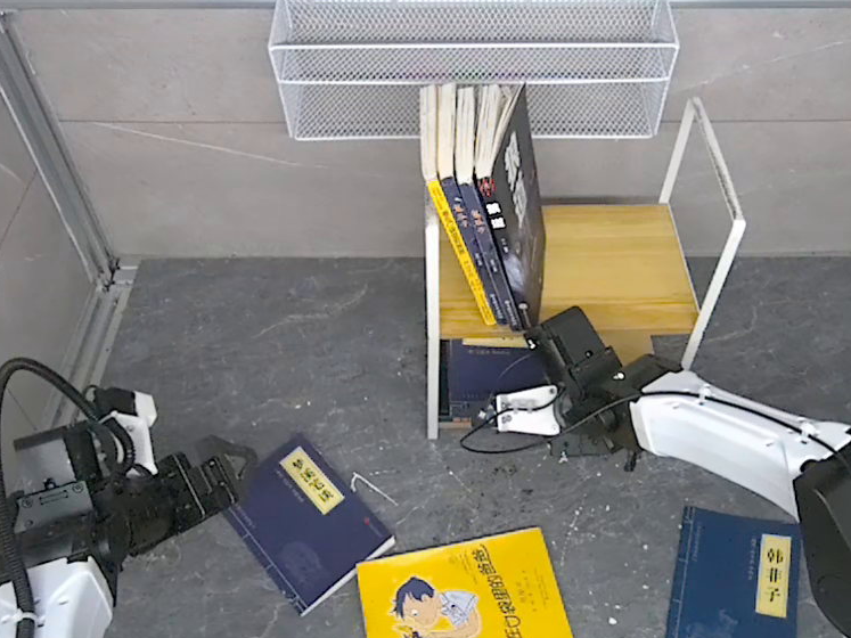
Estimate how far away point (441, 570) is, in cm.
90.9
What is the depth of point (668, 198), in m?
1.010
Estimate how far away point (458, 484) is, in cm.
99.9
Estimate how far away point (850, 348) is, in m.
1.131
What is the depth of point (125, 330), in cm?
116.0
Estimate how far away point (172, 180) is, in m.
1.163
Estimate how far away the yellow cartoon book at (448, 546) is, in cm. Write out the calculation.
Actual span ~ 20.7 cm
Opposite edges: (357, 563), (540, 528)
Span in pixels = sqrt((540 - 357)**2 + (563 - 528)**2) = 186 px
Focal length ~ 830 px
Depth = focal length * actual span / span in pixels = 830 * 20.7 / 186 = 92.4 cm
